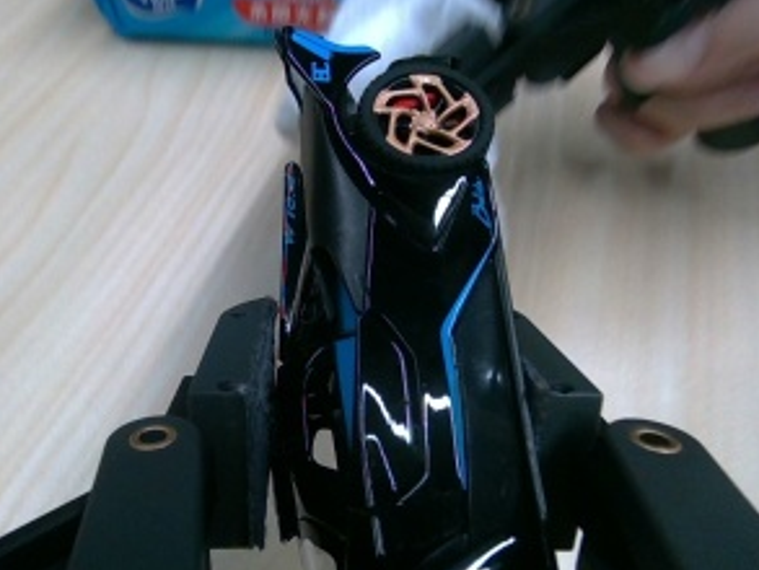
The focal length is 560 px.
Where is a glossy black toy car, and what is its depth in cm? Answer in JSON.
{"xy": [420, 506], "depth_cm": 6.6}
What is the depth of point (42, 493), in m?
0.156
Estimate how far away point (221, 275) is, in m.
0.196
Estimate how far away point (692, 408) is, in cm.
17.6
